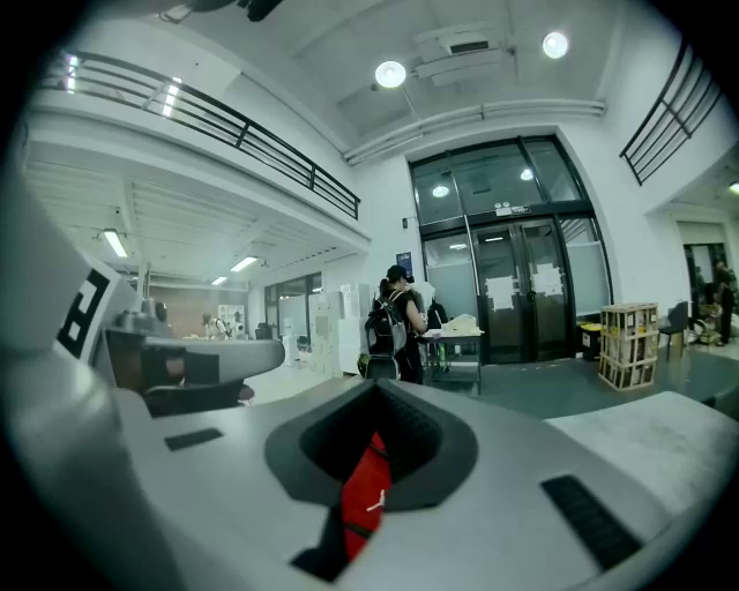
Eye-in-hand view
The point at (430, 206) appears at a camera distance of 3.25 m.
The depth of the point at (352, 148) is 3.42 m.
The distance between the camera and the point at (371, 333) comes out to 1.38 m.
From the lens, the point at (342, 200) is about 3.25 m away.
The estimated depth of the point at (517, 266) from the camera is 2.43 m.
The camera is separated from the point at (259, 249) by 3.28 m.
